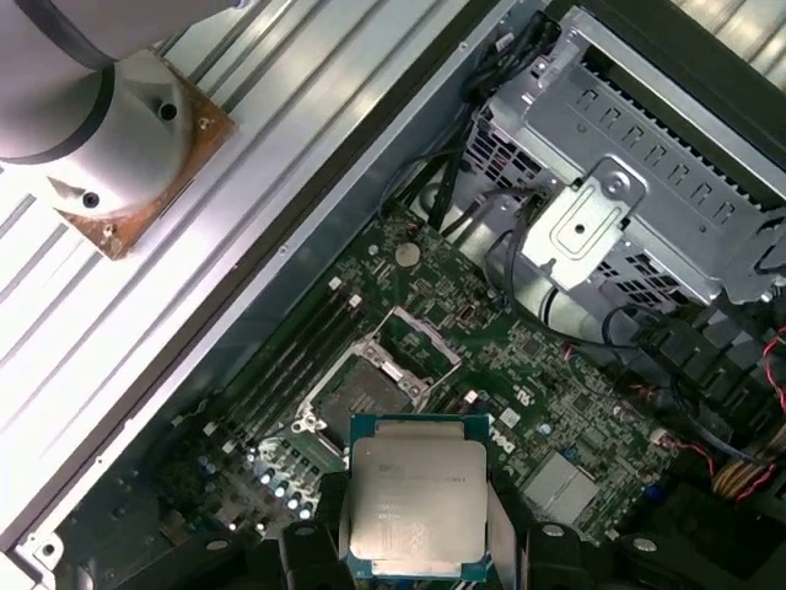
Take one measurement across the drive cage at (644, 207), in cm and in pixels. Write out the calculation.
Real size ~ 19.2 cm
Endpoints: (500, 88), (757, 300)
Size in pixels = sqrt((757 - 500)**2 + (300 - 88)**2) = 333 px
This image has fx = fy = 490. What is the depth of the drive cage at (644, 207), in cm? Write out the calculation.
Depth = focal length * real size / size in pixels = 490 * 19.2 / 333 = 28.3 cm
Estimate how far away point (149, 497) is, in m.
0.334
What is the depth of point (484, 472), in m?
0.152
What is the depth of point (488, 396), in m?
0.383
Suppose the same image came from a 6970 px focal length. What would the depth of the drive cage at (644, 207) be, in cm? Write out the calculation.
Depth = focal length * real size / size in pixels = 6970 * 19.2 / 333 = 401.9 cm
